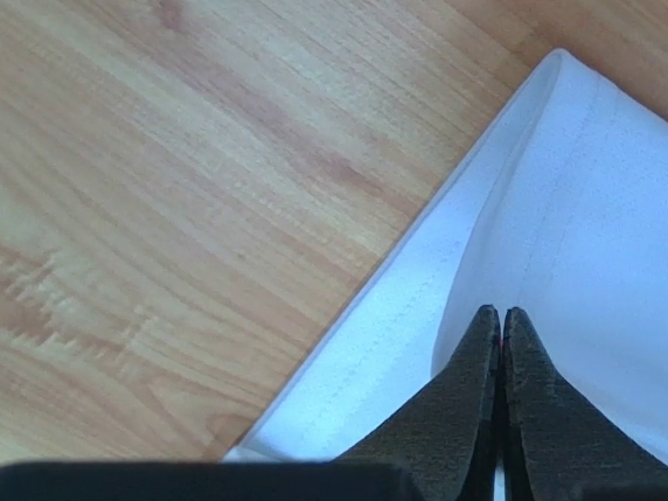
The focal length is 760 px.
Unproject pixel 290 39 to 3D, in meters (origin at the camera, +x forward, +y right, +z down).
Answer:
(0.189, -0.010, -0.051)

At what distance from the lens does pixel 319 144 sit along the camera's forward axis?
19.7 cm

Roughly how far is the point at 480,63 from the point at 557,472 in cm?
13.2

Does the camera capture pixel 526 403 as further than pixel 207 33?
No

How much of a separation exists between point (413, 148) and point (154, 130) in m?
0.07

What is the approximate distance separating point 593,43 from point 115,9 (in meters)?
0.12

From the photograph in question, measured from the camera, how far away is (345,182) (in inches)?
7.86

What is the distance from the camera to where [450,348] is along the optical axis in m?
0.21

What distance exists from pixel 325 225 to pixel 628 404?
99 millimetres

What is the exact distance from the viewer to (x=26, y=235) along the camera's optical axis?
0.717ft

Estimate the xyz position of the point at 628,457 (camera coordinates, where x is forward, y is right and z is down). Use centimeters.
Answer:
(7.5, 3.1, 2.2)

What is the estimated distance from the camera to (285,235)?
0.21m

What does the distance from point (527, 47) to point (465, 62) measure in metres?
0.02

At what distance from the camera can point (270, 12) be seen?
187 millimetres

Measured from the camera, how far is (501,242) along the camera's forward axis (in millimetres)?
194

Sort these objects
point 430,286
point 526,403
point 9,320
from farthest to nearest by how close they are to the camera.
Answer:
point 9,320 > point 430,286 > point 526,403

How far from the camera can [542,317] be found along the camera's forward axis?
0.20 m

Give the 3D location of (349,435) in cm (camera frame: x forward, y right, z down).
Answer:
(22.3, 0.5, 5.3)

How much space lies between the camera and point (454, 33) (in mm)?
182

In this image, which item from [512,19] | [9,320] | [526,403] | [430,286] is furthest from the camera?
[9,320]

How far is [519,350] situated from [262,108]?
106mm

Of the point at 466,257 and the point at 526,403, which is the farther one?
the point at 466,257

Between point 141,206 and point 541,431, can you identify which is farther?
point 141,206
